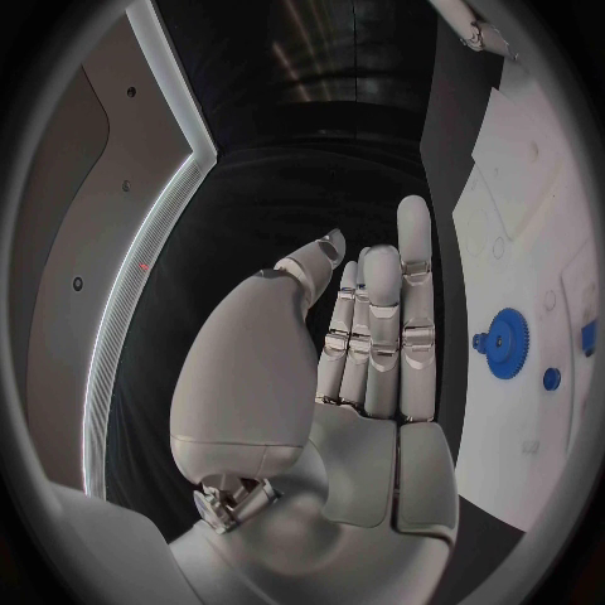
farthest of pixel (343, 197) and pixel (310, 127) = Pixel (310, 127)
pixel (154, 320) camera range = 0.831 meters
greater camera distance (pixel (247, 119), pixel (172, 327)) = Pixel (247, 119)
